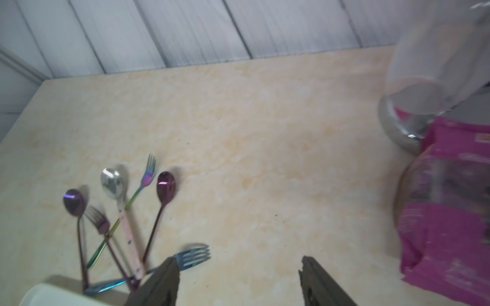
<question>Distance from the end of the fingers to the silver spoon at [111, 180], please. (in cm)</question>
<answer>33.8</answer>
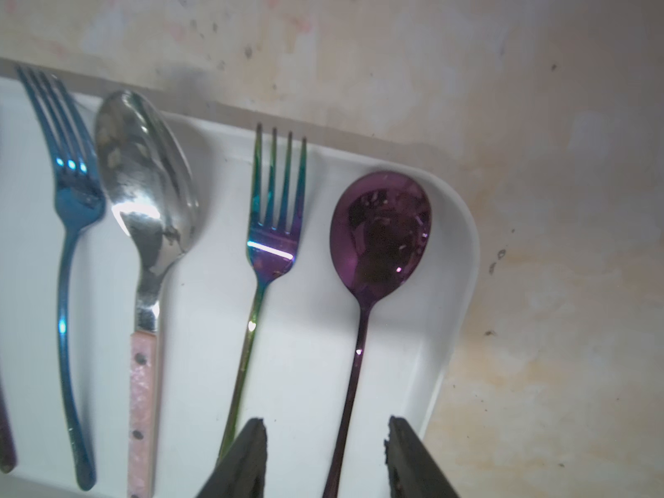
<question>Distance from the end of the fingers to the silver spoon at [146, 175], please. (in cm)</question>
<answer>10.7</answer>
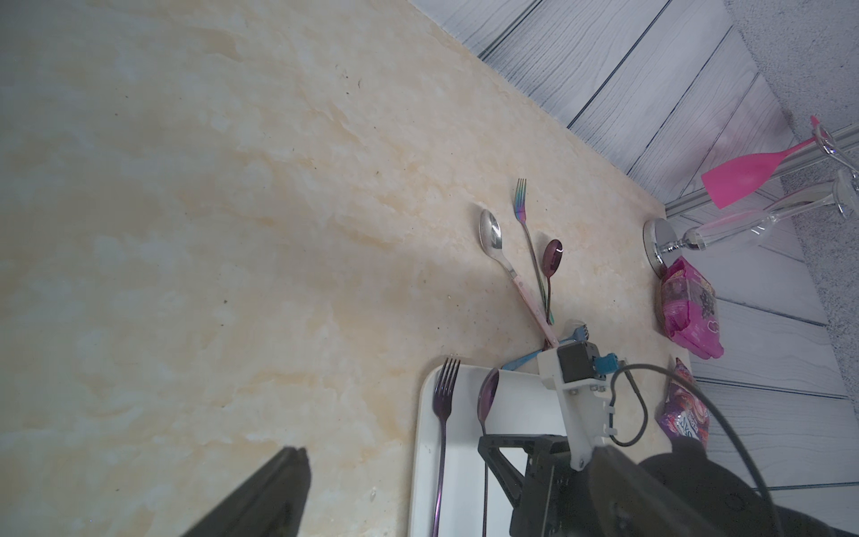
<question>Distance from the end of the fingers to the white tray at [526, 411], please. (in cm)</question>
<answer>31.7</answer>
